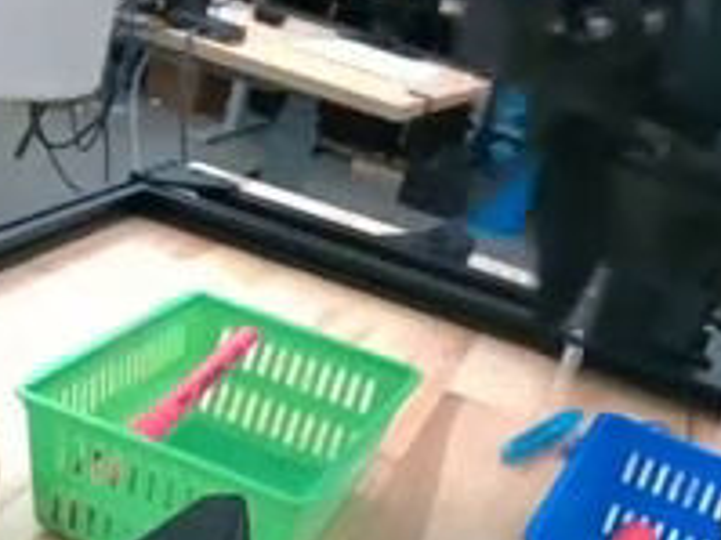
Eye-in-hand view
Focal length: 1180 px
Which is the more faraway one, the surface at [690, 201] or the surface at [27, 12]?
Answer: the surface at [690, 201]
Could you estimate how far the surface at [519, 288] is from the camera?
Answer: approx. 83.4 centimetres
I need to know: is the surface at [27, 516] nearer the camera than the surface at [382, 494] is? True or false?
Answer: true
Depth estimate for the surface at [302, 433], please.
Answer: approx. 53.2 centimetres
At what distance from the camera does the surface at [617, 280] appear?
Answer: approx. 40.4 centimetres
